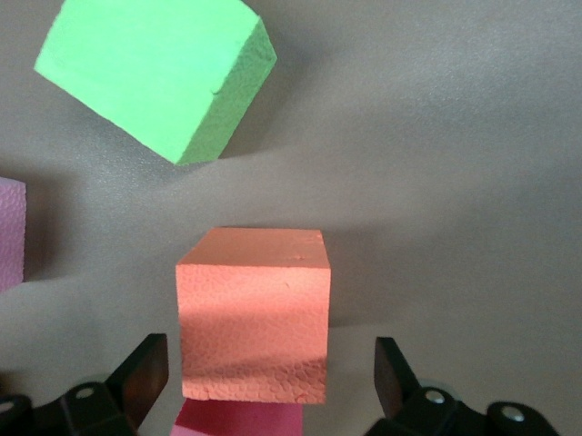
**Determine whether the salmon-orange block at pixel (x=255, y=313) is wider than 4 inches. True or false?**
false

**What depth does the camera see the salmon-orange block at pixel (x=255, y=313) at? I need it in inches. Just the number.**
5.4

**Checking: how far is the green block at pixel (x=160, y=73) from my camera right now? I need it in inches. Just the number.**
4.8

